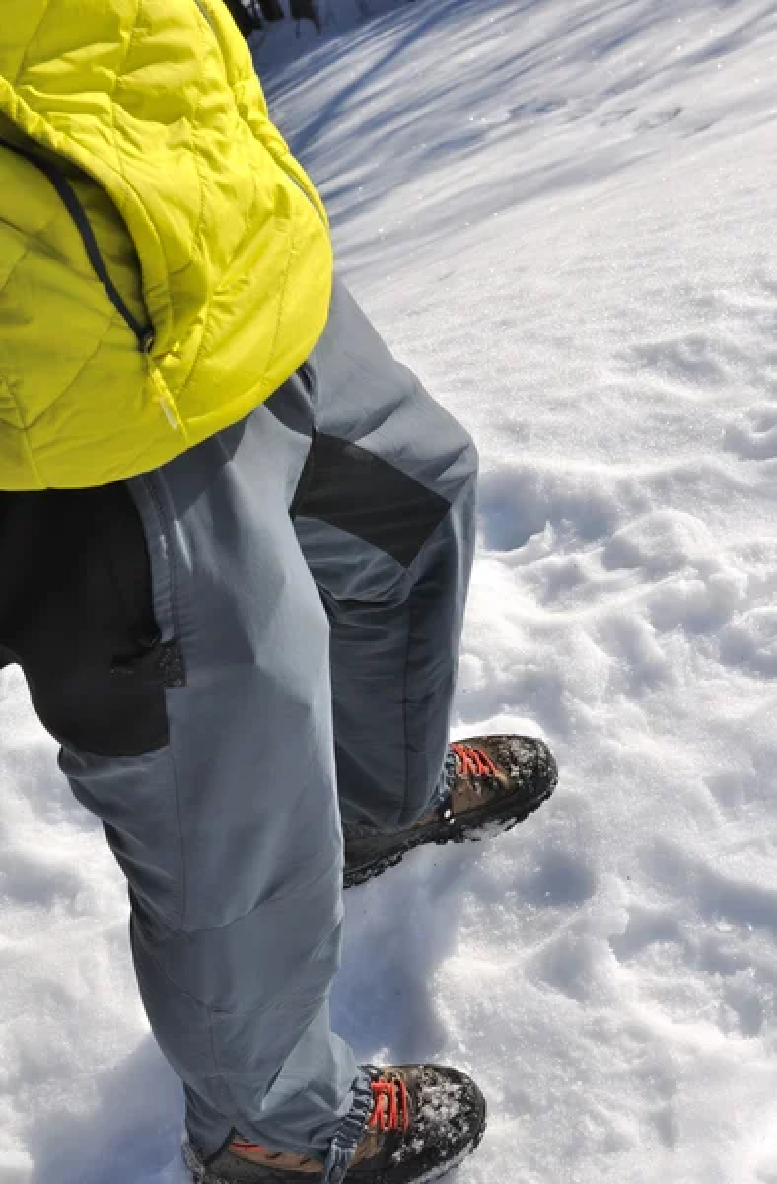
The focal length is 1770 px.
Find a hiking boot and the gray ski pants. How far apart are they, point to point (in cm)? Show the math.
Hiking boot: pixel (464, 802), depth ≈ 185.1 cm
Gray ski pants: pixel (281, 719), depth ≈ 131.9 cm
Difference across the image ≈ 20.3 cm
Depth difference = 185.1 - 131.9 = 53.2 cm
Total distance = sqrt(difference across the image^2 + depth difference^2) = sqrt(20.3^2 + 53.2^2) = 56.9 cm
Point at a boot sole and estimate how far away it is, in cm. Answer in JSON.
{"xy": [450, 833], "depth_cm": 186.1}
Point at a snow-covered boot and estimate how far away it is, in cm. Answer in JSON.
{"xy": [389, 1141], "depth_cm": 159.9}
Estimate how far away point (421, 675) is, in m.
1.687
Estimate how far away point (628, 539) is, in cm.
215.7
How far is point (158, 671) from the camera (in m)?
1.263
